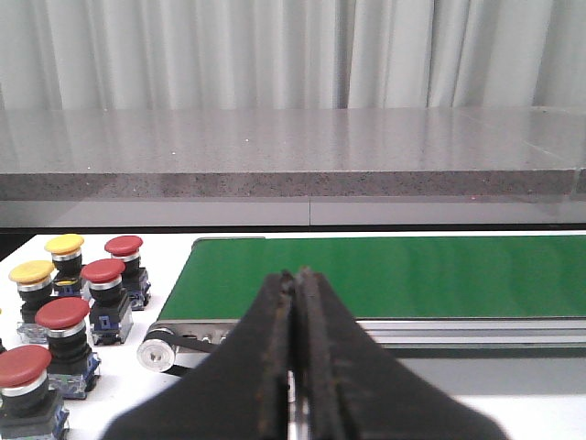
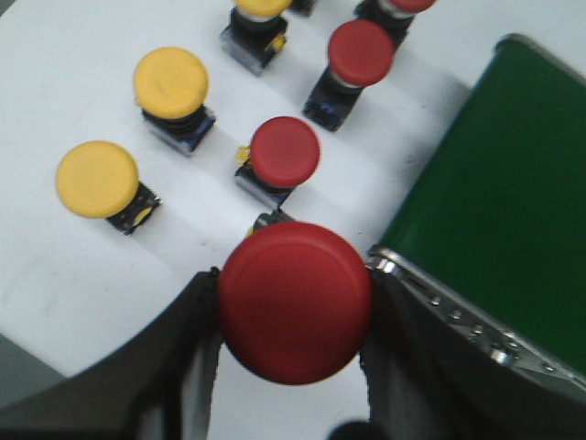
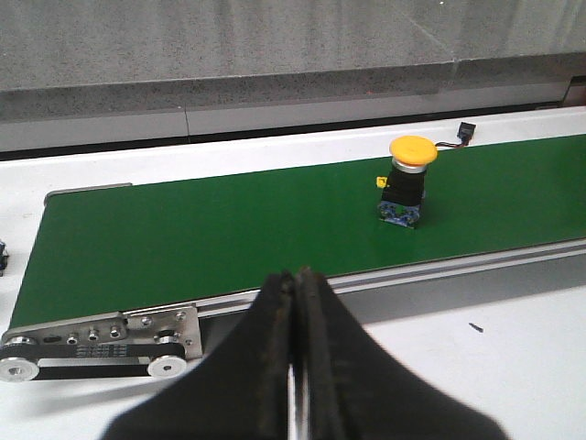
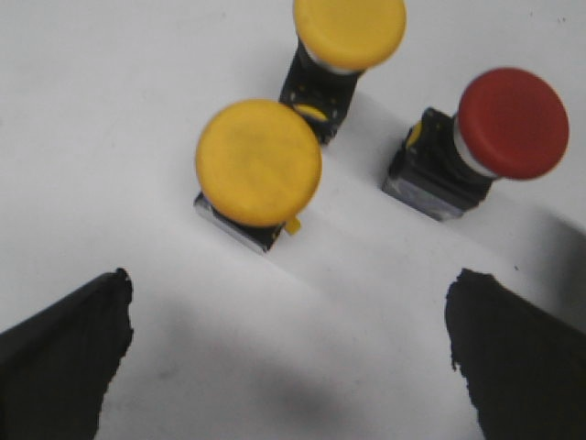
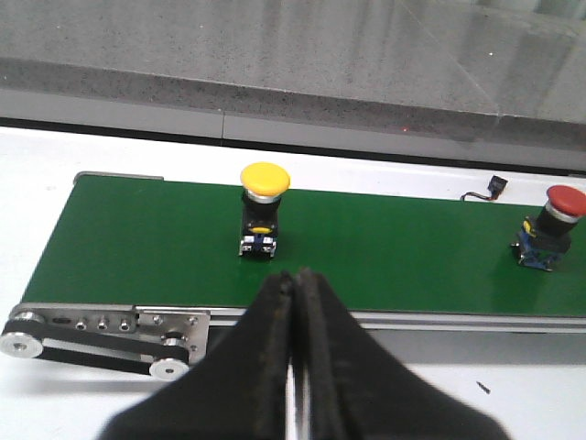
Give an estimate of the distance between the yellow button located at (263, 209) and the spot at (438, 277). 16.6 centimeters
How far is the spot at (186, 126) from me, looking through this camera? 60.5 centimeters
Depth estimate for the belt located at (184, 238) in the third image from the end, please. 38.2 centimeters
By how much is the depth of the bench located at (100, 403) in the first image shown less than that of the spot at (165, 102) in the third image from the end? 20.8 centimeters
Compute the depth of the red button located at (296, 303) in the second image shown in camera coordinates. 11.1 centimeters
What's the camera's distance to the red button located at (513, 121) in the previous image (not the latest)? 15.0 centimeters
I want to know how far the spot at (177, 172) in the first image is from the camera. 64.6 centimeters
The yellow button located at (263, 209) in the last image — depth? 35.0 centimeters
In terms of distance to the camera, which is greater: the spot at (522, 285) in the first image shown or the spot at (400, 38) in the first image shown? the spot at (400, 38) in the first image shown
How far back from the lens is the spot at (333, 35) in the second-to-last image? 14.5 centimeters
